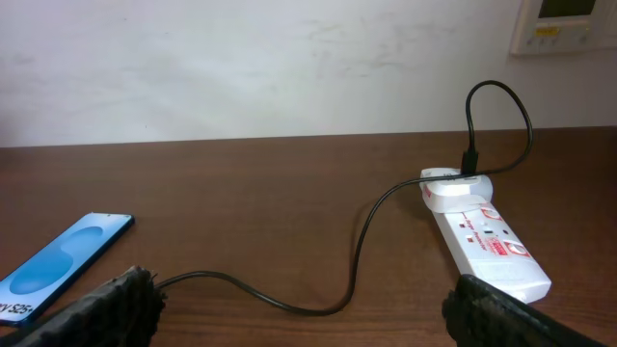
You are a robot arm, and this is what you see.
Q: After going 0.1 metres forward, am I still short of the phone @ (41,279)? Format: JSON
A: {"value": true}
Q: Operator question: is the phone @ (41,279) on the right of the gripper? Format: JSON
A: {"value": false}
